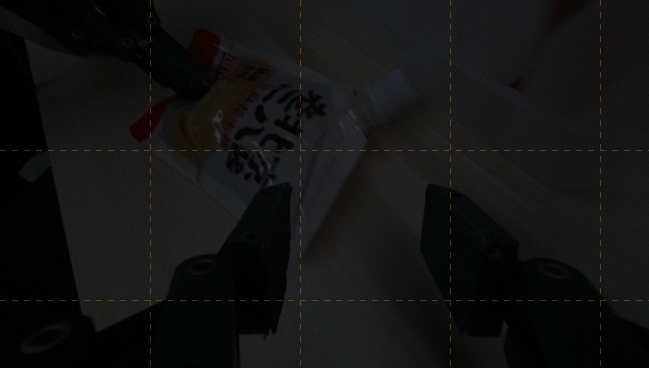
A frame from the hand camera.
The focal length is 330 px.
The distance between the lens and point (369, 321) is 132 mm.
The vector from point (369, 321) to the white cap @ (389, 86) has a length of 103 mm.
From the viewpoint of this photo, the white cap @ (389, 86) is 154 mm away.
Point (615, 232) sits 117 mm from the camera.
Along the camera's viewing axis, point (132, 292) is 179 mm out.
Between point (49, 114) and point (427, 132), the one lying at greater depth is point (49, 114).
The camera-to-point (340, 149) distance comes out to 160 mm.
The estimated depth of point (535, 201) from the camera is 130 mm.
